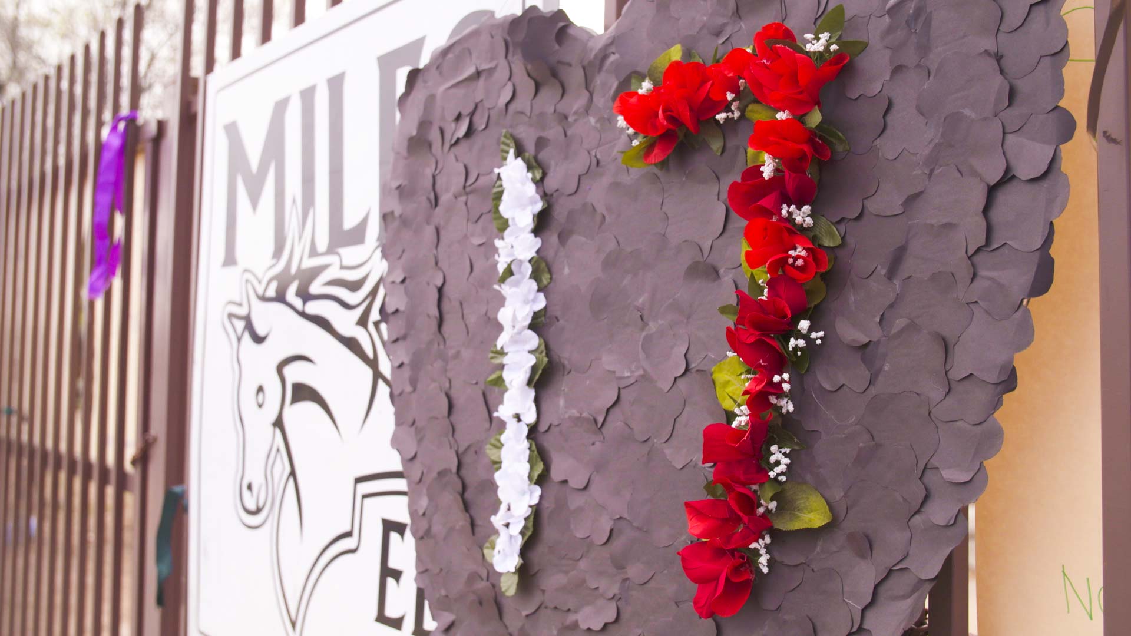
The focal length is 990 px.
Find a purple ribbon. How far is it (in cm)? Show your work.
Position in the image: (106, 206)
Edge pixels: (98, 297), (118, 115)
Span in the image = √((118 - 98)² + (297 - 115)²) = 183 px
Physical span ≈ 37.1 cm
Depth = focal length × physical span / span in the image = 990 × 37.1 / 183 = 200.7 cm
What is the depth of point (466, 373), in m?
1.073
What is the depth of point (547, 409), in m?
1.013
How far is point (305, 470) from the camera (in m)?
1.424
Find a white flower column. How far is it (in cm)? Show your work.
Position in the image: (515, 358)
Edge pixels: (511, 147), (511, 572)
Span in the image = 572 - 147 = 425 px
Physical span ≈ 43.5 cm
Depth = focal length × physical span / span in the image = 990 × 43.5 / 425 = 101.3 cm
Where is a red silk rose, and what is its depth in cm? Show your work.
Position in the image: (791, 79)
Edge pixels: (747, 83), (839, 72)
Span in the image = √((839 - 747)² + (83 - 72)²) = 93 px
Physical span ≈ 7.8 cm
Depth = focal length × physical span / span in the image = 990 × 7.8 / 93 = 83.0 cm
